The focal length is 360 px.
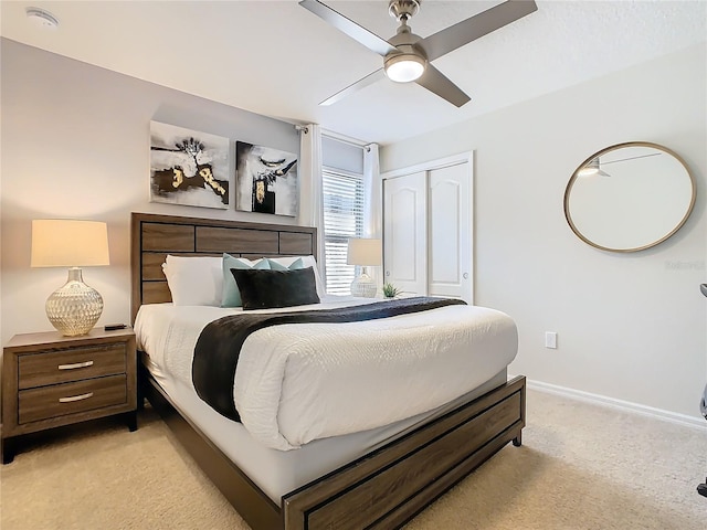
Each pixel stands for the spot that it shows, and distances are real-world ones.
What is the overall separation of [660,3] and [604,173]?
115cm

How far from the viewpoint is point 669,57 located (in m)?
2.59

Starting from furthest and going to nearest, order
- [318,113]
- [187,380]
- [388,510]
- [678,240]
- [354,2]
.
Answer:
[318,113], [678,240], [354,2], [187,380], [388,510]

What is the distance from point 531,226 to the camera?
335 cm

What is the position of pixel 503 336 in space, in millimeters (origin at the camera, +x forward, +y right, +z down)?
(2002, 830, 395)

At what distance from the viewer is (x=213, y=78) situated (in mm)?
2926

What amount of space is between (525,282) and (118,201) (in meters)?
3.58

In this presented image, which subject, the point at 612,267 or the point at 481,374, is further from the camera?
the point at 612,267

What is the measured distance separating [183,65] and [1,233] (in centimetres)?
170

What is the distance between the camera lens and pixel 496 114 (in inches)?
141

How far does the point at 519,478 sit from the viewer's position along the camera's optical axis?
5.98ft

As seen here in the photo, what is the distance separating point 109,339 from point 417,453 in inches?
79.4

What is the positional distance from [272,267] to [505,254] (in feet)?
7.35

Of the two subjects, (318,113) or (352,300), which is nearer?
(352,300)

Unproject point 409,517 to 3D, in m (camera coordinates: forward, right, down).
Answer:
(1.46, 0.23, 1.02)

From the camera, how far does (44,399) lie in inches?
82.0

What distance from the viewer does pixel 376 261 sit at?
12.9 feet

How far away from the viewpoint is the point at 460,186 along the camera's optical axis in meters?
3.92

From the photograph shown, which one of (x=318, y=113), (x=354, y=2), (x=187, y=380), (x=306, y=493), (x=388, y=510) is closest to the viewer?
(x=306, y=493)

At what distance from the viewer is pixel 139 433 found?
236 cm

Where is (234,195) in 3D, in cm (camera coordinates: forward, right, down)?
(350, -115, -67)

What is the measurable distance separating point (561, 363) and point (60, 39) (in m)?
4.52

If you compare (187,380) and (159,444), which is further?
(159,444)
